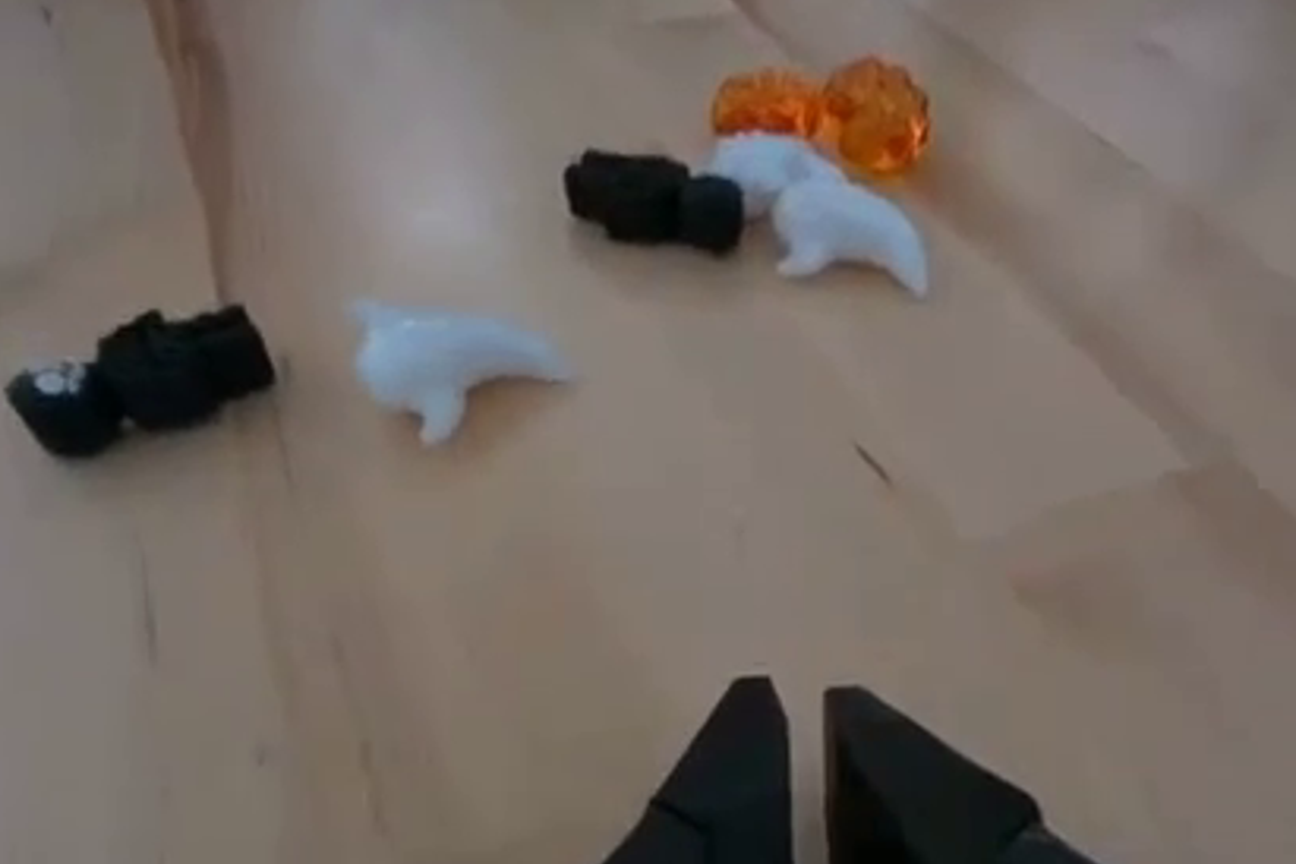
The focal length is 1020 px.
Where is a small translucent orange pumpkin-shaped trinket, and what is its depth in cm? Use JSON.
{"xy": [770, 99], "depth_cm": 21.3}
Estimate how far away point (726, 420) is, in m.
0.161
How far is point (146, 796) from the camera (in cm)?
11.6
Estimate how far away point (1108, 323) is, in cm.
18.0
